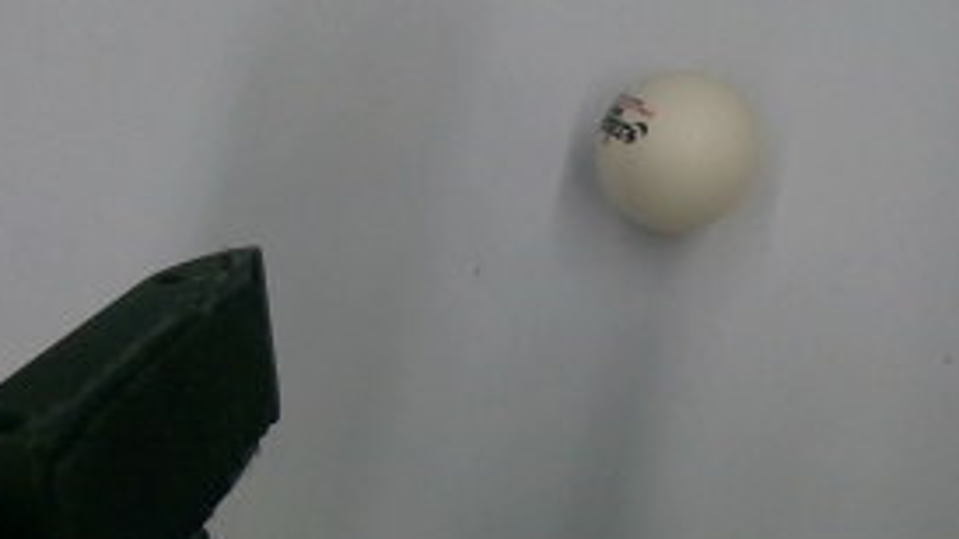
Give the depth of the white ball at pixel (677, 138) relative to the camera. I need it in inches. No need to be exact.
7 in.
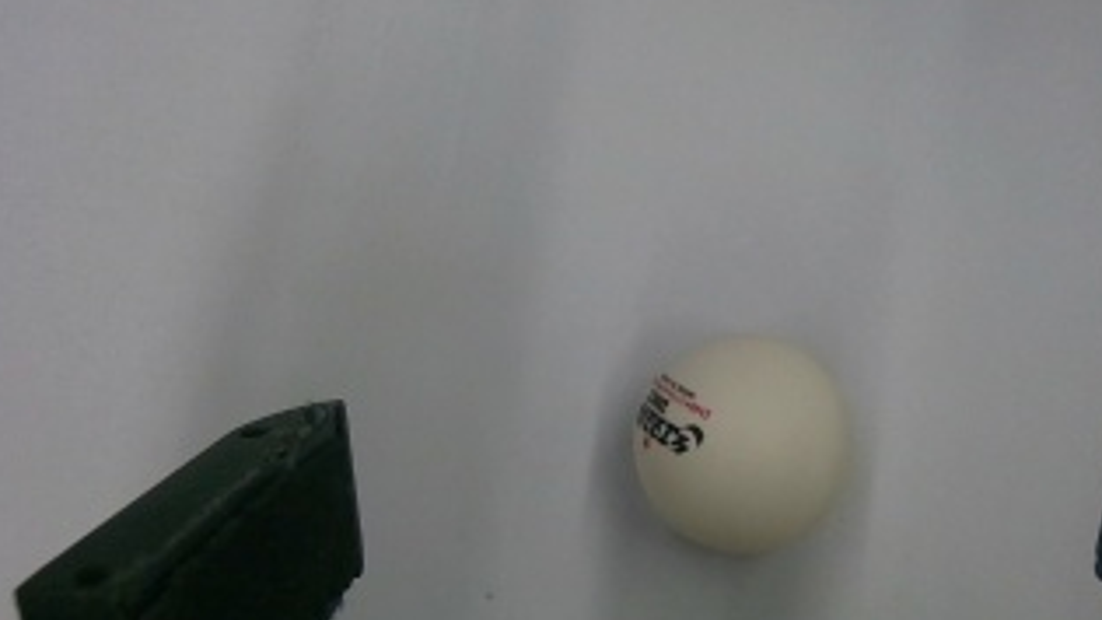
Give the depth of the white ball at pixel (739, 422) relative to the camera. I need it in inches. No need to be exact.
5 in.
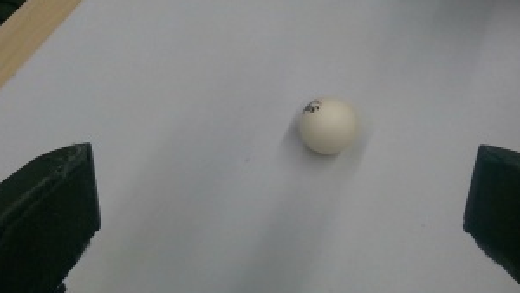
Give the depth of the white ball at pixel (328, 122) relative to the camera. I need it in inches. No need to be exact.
10 in.
